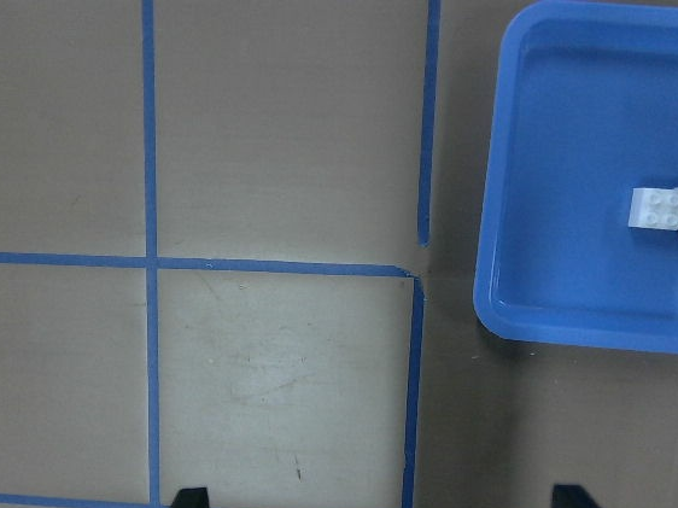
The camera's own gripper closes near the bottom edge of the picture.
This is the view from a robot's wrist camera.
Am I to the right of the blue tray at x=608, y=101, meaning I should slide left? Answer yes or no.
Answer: no
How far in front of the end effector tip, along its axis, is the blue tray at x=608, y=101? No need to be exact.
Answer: 33 cm
